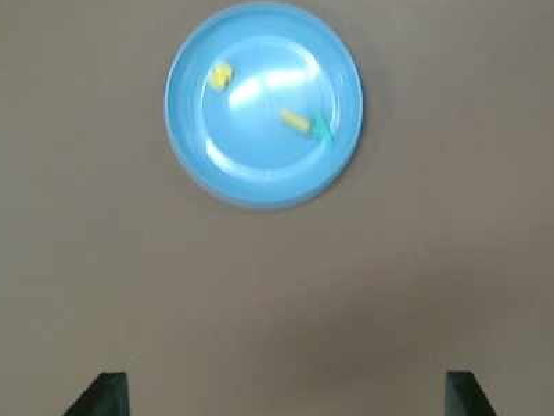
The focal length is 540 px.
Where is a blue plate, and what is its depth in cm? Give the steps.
Location: (265, 88)
Edges: (263, 3), (263, 207)
Span in the image = 207 - 3 = 204 px
Real span: about 20.2 cm
Depth = focal length * real span / span in the image = 540 * 20.2 / 204 = 53.5 cm
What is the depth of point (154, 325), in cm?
58.1
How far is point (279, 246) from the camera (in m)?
0.568
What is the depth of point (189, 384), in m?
0.585
